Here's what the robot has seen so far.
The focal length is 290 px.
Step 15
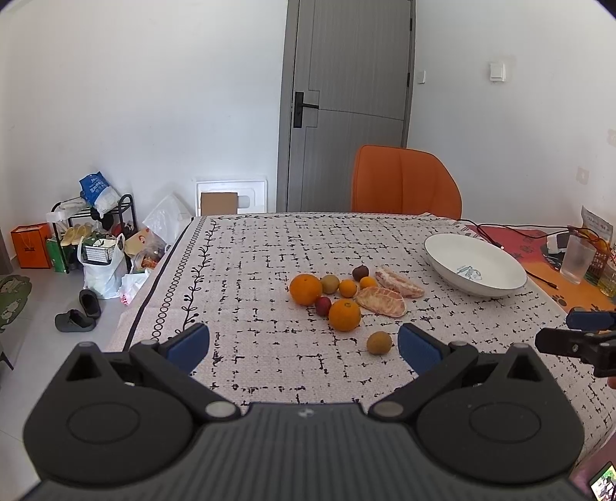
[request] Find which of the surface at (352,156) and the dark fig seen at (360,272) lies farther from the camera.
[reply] surface at (352,156)
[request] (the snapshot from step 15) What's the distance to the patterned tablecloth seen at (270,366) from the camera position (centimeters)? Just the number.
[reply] 27.1
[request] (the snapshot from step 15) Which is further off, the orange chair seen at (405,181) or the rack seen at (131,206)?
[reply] rack
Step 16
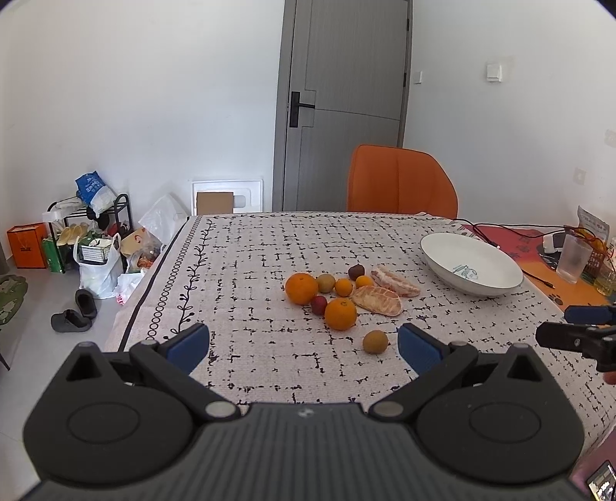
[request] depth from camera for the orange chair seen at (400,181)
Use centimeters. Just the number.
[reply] 99.9
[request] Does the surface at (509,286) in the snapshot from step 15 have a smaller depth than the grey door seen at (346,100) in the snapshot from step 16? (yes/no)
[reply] yes
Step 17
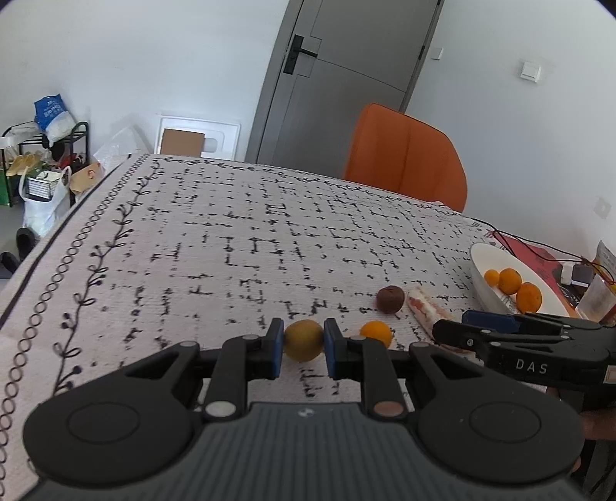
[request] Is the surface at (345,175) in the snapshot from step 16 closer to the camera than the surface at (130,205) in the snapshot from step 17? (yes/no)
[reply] no
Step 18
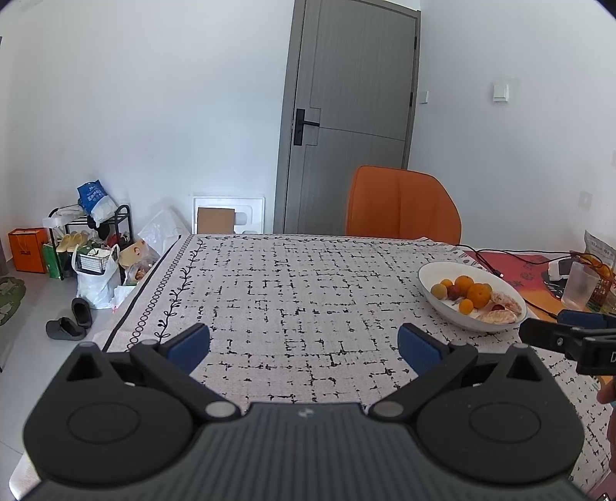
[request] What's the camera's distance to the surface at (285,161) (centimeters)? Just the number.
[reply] 172.6
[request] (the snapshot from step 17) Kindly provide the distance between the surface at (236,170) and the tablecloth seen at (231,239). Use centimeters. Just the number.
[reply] 18.0
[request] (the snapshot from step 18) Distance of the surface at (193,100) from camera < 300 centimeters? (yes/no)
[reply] yes
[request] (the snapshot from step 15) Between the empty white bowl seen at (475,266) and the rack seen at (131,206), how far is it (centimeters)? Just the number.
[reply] 195.3
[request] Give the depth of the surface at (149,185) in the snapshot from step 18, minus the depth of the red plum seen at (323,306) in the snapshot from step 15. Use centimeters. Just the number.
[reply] 130.1
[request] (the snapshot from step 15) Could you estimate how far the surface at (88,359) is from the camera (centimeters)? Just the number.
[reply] 6.9
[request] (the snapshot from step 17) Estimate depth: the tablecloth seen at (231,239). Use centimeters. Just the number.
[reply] 25.8
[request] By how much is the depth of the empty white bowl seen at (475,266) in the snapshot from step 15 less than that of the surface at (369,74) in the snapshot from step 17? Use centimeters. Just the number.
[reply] 92.6
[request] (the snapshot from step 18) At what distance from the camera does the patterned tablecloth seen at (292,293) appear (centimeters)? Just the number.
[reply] 42.2
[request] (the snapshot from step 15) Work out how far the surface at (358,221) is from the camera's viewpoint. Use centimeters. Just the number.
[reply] 65.5
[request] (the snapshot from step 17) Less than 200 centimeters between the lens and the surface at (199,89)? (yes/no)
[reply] yes
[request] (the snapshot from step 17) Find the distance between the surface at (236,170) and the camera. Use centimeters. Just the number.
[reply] 39.7
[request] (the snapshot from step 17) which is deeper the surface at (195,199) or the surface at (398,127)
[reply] surface at (398,127)
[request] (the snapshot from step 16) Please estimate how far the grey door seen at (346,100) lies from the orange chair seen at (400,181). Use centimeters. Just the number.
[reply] 98.0
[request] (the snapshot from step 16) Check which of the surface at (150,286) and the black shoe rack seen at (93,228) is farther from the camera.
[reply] black shoe rack seen at (93,228)
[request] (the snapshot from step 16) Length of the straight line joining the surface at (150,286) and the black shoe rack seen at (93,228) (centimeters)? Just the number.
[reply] 168.5
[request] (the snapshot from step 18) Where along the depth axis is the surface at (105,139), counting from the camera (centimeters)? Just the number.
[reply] 144.9
